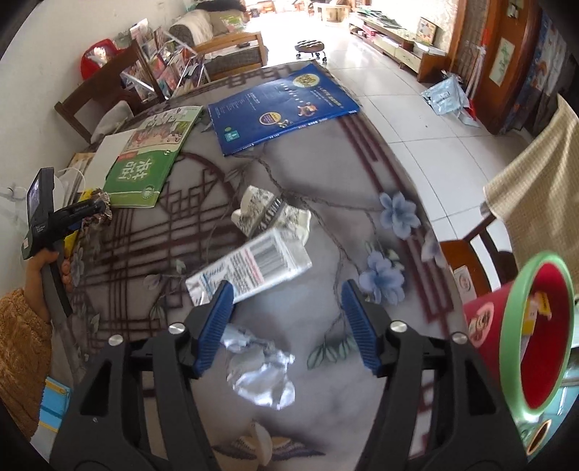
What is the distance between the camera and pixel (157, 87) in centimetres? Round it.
69
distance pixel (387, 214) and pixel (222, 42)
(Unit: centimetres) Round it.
192
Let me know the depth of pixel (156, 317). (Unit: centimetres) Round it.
24
